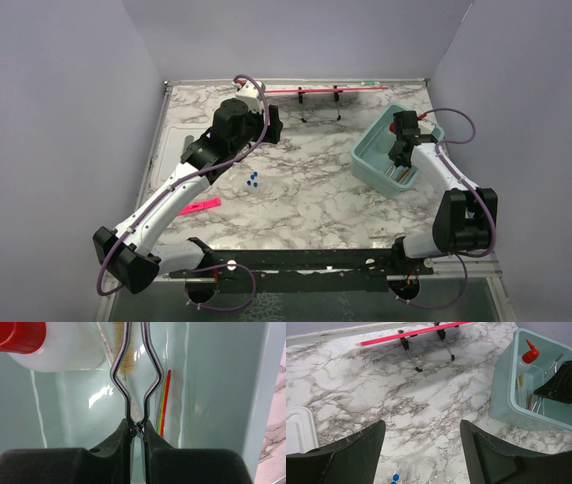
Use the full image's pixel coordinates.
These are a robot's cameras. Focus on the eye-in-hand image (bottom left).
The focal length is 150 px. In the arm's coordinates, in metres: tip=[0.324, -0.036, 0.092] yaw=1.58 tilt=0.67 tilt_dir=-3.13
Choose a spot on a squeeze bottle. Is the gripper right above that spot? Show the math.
Squeeze bottle: pixel (50, 352)
Going straight down, the gripper lands at: (140, 406)
Error right in the picture ≈ -0.060 m
Error up in the picture ≈ 0.065 m
Picture right, in the arm's axes = (cos(yaw), sin(yaw)) = (cos(1.58), sin(1.58)) = (-0.009, 1.000)
Picture up, in the arm's axes = (-sin(yaw), cos(yaw)) = (-1.000, -0.009)
Move = error right × picture right + error up × picture up = -0.060 × (-0.009, 1.000) + 0.065 × (-1.000, -0.009) = (-0.064, -0.061) m
Target = tip + move = (0.324, -0.036) + (-0.064, -0.061) = (0.260, -0.097) m
Length of the move = √((-0.064)² + (-0.061)²) = 0.088 m
Lined up (within 0.02 m)? 0.088 ≥ 0.02, so no
